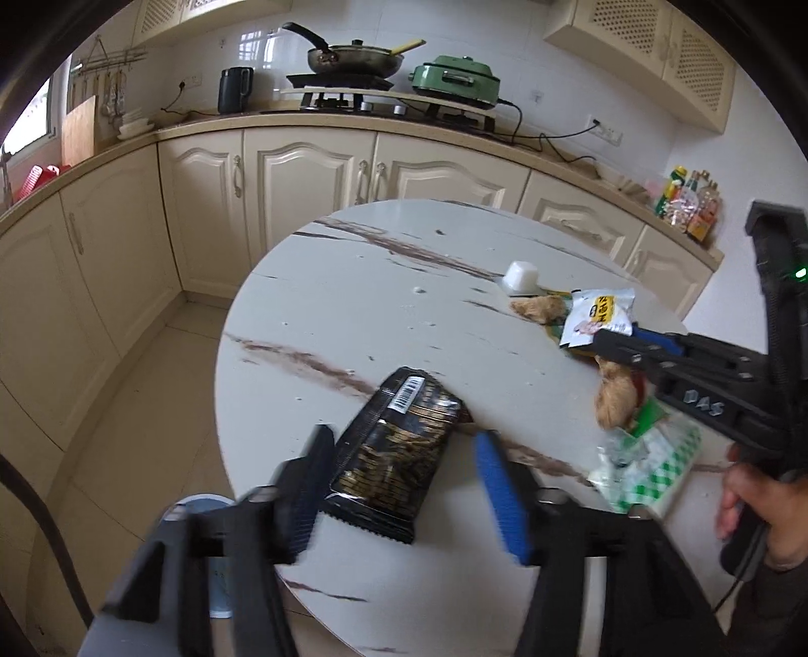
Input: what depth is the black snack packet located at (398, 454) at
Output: ~13.9 centimetres
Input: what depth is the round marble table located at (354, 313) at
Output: ~22.4 centimetres
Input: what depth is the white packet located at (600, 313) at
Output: ~20.9 centimetres
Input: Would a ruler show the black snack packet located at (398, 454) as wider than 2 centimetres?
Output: yes
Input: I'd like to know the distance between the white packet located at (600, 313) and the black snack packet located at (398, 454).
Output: ~18.1 centimetres
